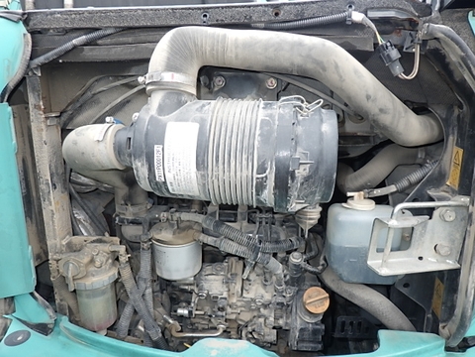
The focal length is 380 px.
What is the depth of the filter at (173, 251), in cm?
65.5
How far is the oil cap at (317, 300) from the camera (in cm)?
69.0
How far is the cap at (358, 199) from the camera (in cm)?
69.5
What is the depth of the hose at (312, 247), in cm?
69.0
